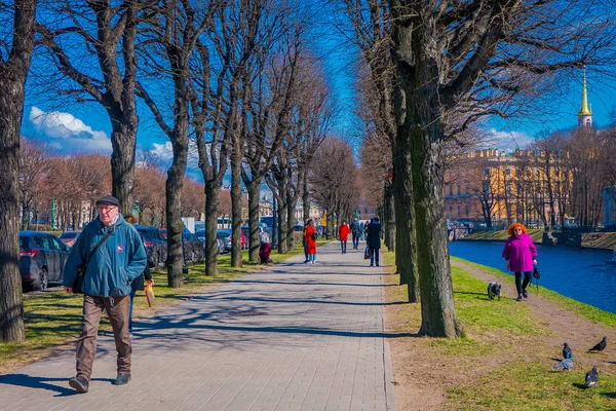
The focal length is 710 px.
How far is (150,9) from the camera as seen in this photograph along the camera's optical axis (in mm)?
14578

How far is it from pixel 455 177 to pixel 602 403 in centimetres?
3275

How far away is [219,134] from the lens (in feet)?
73.7

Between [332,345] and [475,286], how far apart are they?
31.4 feet

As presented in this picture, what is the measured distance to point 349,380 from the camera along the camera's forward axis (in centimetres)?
711

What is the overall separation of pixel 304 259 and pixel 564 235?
43795 mm

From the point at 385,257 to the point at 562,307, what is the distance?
18436mm

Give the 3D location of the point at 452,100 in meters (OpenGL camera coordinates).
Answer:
(1.93, 1.41, -9.47)

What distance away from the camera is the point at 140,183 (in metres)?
62.6

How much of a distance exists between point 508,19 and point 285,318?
5870mm

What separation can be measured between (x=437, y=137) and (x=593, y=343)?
354 centimetres

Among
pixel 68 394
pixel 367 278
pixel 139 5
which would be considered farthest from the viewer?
pixel 367 278

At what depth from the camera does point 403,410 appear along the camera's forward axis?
612 centimetres

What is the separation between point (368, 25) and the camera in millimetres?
13258

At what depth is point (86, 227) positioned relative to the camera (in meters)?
6.87

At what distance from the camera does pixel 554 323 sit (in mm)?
11812

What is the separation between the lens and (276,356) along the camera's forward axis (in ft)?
27.7

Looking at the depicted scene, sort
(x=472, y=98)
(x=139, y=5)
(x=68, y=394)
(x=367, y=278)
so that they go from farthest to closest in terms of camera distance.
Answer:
(x=367, y=278), (x=472, y=98), (x=139, y=5), (x=68, y=394)

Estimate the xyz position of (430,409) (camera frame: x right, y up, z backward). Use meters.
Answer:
(1.06, -1.76, -6.09)

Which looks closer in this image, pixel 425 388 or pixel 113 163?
pixel 425 388

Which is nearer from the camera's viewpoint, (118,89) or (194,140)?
(118,89)

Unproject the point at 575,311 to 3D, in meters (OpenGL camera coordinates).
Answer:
(5.17, -2.05, -13.65)

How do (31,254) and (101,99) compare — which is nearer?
(101,99)
